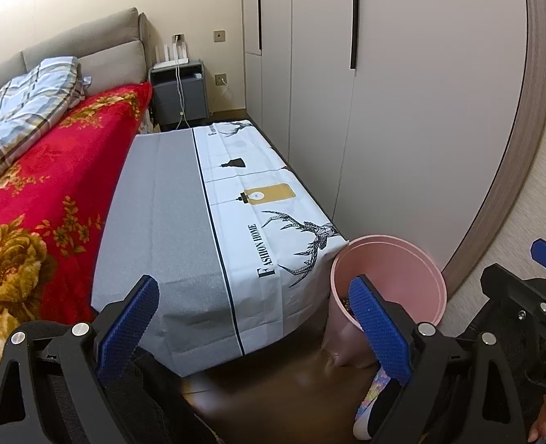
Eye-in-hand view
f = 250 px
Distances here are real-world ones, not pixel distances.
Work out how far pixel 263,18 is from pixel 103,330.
4.8 ft.
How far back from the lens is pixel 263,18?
3.3 ft.
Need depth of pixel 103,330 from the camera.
0.2 ft.
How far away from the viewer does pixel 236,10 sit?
4.3 ft.
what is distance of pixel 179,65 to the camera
4.2 ft.
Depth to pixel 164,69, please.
4.0 ft.
